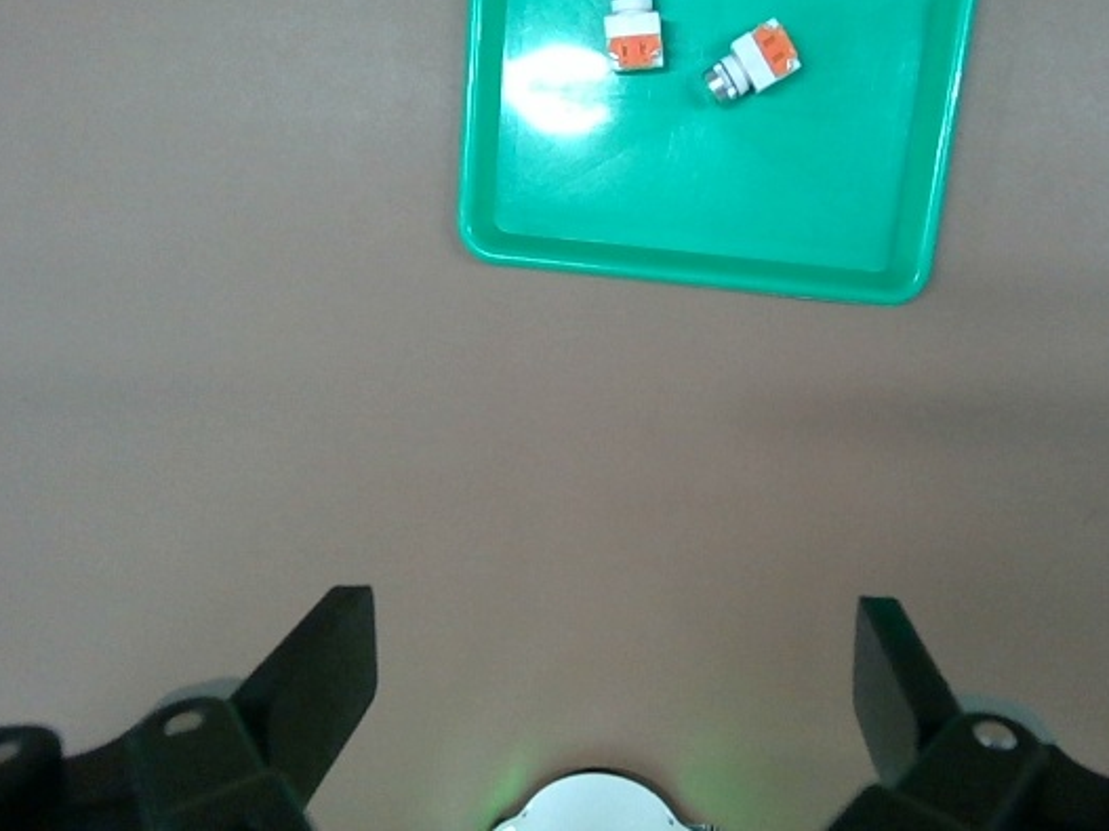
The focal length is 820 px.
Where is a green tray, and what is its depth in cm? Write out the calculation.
Pixel: (798, 190)
Opposite edges: (468, 72), (954, 119)
Size in pixels = sqrt((954 - 468)**2 + (119 - 72)**2) = 488 px
True size ~ 33.4 cm
Distance = focal length * true size / size in pixels = 820 * 33.4 / 488 = 56.1 cm
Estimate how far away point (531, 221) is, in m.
0.60
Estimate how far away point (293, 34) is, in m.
0.58
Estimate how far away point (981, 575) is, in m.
0.65
